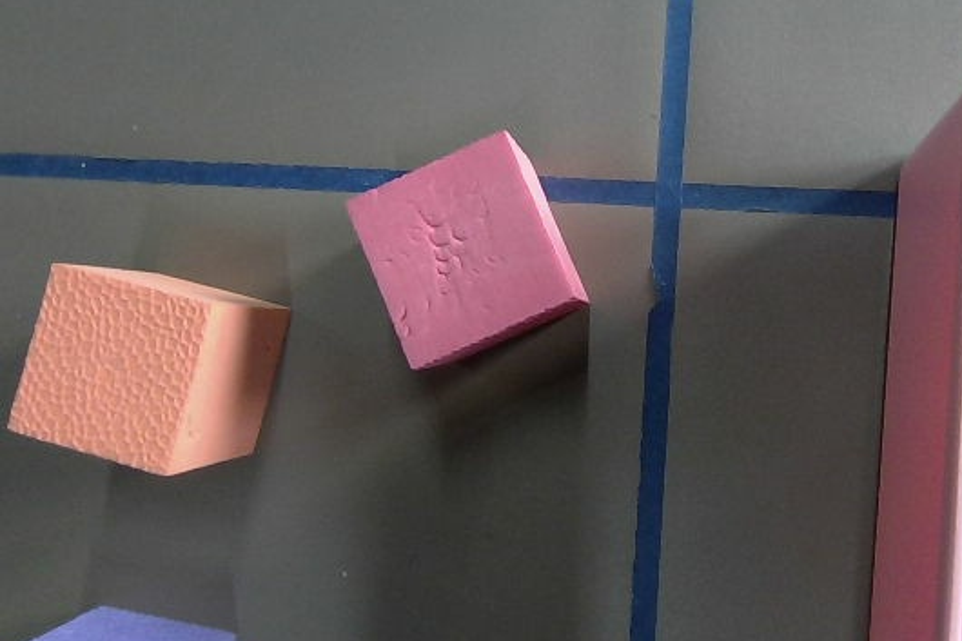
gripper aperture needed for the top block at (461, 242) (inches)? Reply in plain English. The physical width of the top block at (461, 242) comes out to 2.4 inches.
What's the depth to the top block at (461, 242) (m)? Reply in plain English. The range from the camera to the top block at (461, 242) is 0.278 meters.
